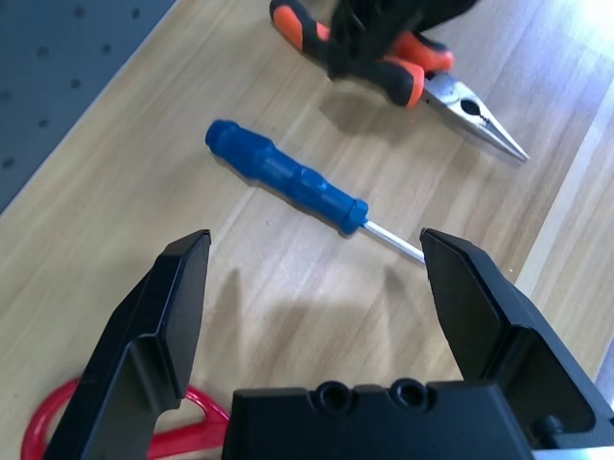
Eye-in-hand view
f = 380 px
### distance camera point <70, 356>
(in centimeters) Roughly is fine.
About 18 centimeters

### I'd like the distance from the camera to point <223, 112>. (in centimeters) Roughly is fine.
About 21 centimeters

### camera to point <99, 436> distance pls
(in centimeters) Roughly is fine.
About 6 centimeters

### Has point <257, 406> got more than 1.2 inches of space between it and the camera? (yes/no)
Yes

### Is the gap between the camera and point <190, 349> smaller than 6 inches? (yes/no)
Yes

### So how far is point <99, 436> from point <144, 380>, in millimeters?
About 19 millimeters

